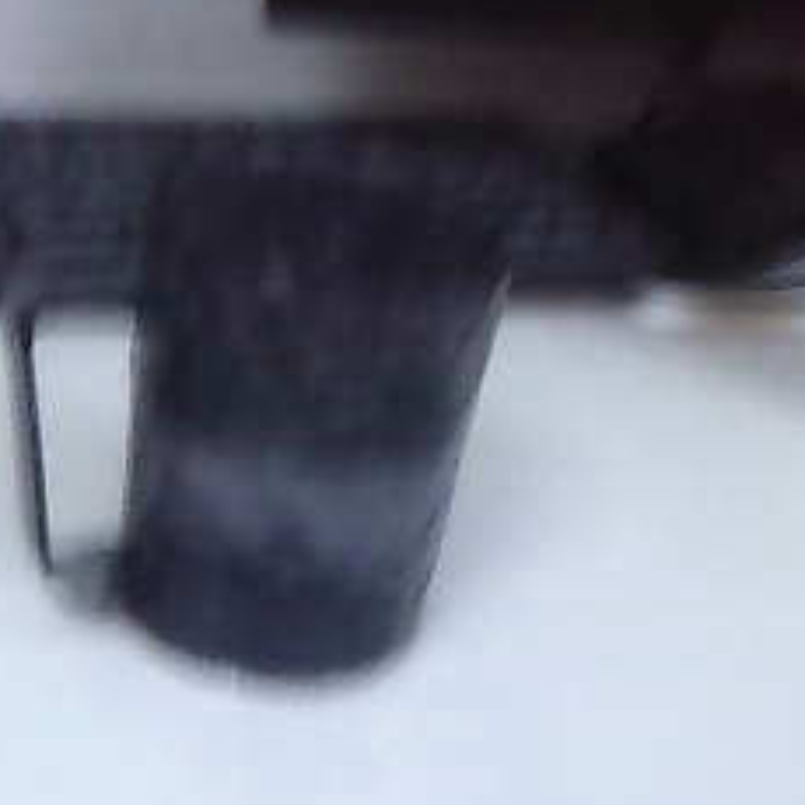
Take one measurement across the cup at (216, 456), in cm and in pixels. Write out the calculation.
Real size ≈ 10.8 cm
Endpoints: (170, 643), (287, 174)
Size in pixels = √((287 - 170)² + (643 - 174)²) = 483 px
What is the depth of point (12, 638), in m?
0.355
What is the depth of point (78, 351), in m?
0.474
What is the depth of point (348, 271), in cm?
36.3
